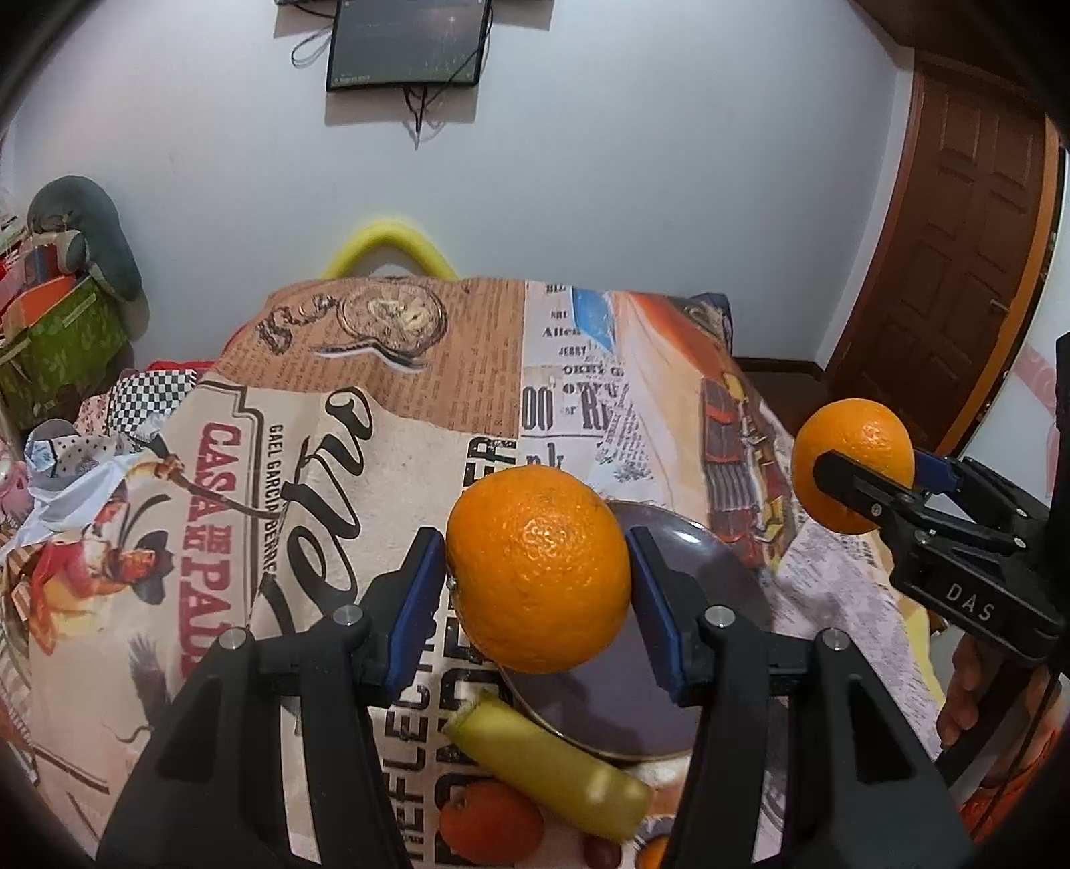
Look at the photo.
Input: Could you tell me whether the orange at (538, 569) would fit into a gap 64 millimeters wide?
Output: yes
Input: The dark round plate at (624, 702) from the newspaper-print cloth at (348, 455), distance? Use a full sentence.
Output: The distance of the dark round plate at (624, 702) from the newspaper-print cloth at (348, 455) is about 255 millimeters.
Input: For the newspaper-print cloth at (348, 455) and the yellow banana at (546, 768), which is farther from the camera? Use a full sentence.
Output: Out of the newspaper-print cloth at (348, 455) and the yellow banana at (546, 768), the one further from the camera is the newspaper-print cloth.
Input: In three-dimensional space, how far apart are the orange at (538, 569) and the yellow banana at (546, 768)? Use a full sentence.
Output: The segment joining the orange at (538, 569) and the yellow banana at (546, 768) has a length of 129 millimeters.
Input: Between the orange at (538, 569) and the dark round plate at (624, 702), which is at greater depth? Use a full sentence.
Output: Between the orange at (538, 569) and the dark round plate at (624, 702), the object deeper in the scene is the dark round plate.
